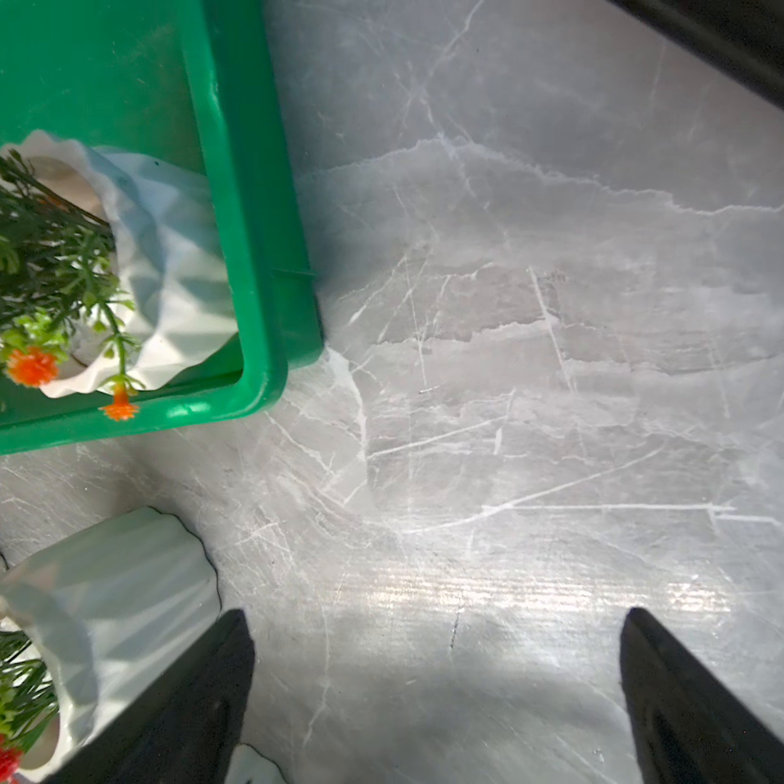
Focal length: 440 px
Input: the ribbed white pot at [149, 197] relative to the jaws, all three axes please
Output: Left: 99 mm; up: 74 mm; forward: 97 mm
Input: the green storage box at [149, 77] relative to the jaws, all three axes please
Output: Left: 148 mm; up: 118 mm; forward: 202 mm
